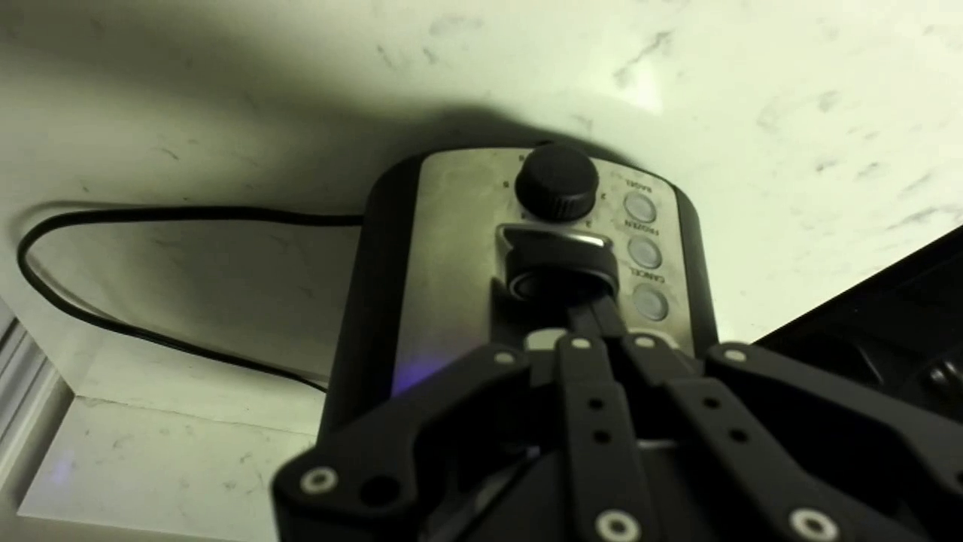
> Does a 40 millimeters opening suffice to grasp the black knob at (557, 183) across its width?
Yes.
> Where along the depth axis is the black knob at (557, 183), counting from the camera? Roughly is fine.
191 millimeters.
